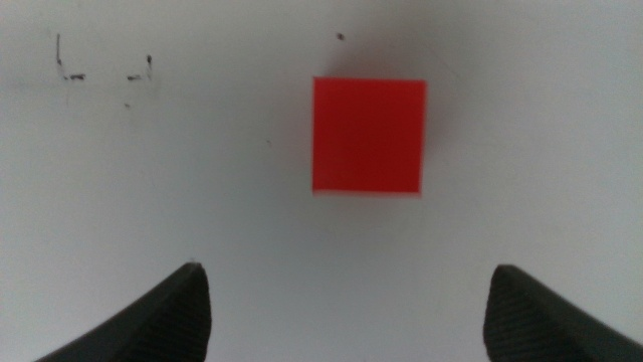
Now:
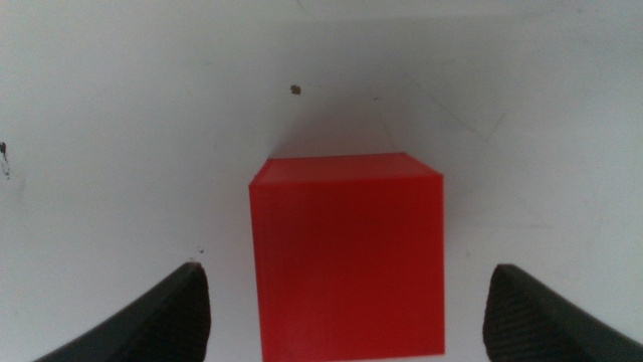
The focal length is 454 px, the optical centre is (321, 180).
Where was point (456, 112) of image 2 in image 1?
[448, 60]
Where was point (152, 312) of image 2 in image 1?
on the gripper
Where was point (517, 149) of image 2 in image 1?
[488, 90]
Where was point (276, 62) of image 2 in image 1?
[331, 17]
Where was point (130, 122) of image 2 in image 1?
[232, 49]
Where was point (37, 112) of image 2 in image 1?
[175, 37]
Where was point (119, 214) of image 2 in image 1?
[218, 111]
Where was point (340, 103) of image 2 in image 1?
[370, 48]
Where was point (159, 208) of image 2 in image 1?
[244, 110]
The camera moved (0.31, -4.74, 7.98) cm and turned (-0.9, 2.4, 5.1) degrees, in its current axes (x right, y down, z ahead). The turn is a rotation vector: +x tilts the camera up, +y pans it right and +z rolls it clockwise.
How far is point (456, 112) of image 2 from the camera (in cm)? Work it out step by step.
In image 1: (448, 60)
Lens distortion: small
With the camera's turn undone = (448, 60) rotated by (0.9, -2.4, -5.1) degrees = (417, 44)
Shift in y = 44 - 112 = -68 px
Pixels from centre = 44 - 180 = -136 px
Depth = (focal length * move down - pixels from centre * move ahead) / shift = (454 * (-4.74) - (-136) * 7.98) / (-68) = (-2151.96 - (-1085.28)) / (-68) = -1066.68 / (-68) = 15.7 cm
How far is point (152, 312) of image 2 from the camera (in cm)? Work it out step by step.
In image 1: it moves with the camera, so can't triangulate
Depth ≈ 9.0 cm
